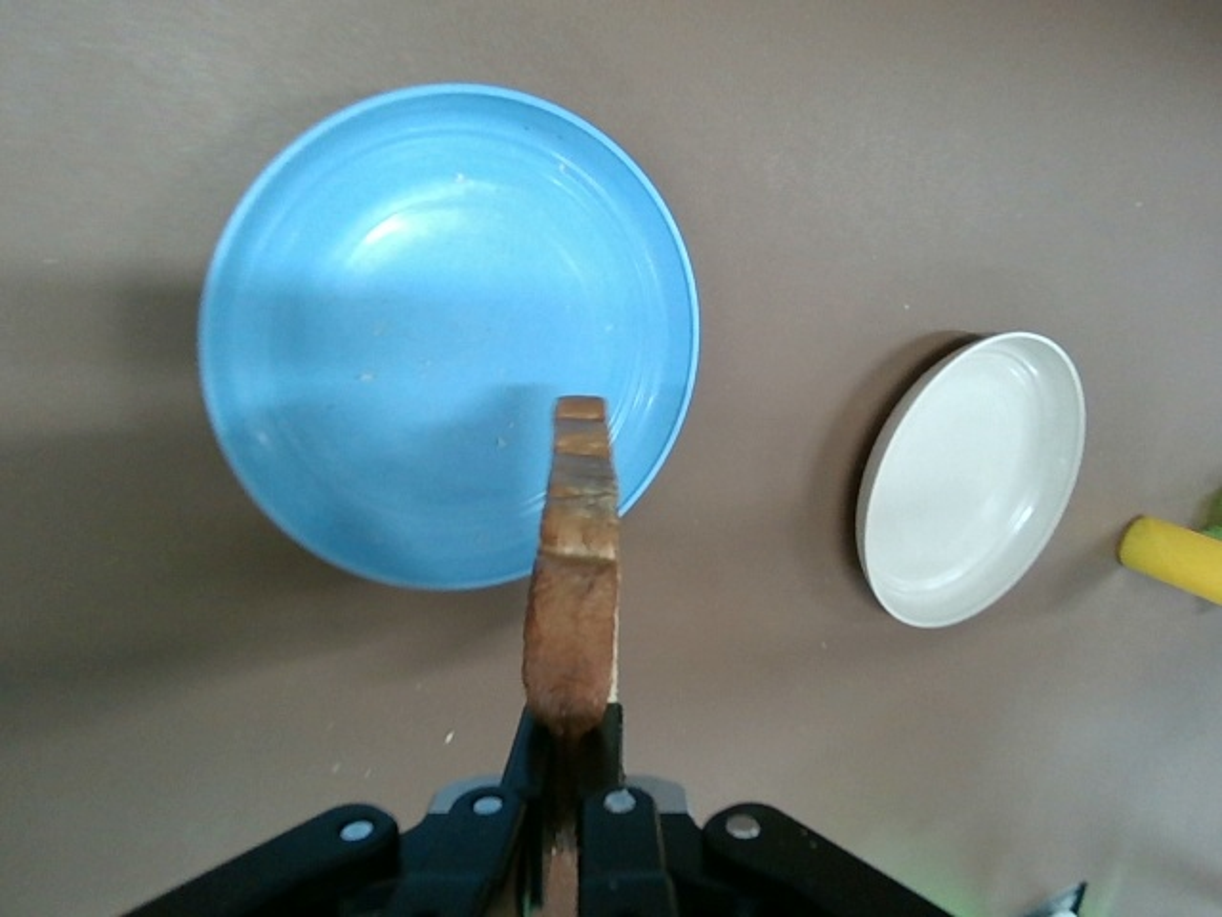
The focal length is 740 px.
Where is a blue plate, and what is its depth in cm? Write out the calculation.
Location: (451, 262)
Edges: (235, 469), (659, 197)
Apparent span = √((659 − 235)² + (469 − 197)²) = 504 px
True span ≈ 20.3 cm
Depth = focal length × true span / apparent span = 740 × 20.3 / 504 = 29.8 cm
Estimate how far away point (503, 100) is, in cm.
27.6
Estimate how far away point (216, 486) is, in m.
0.29
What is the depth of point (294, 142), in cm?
25.2
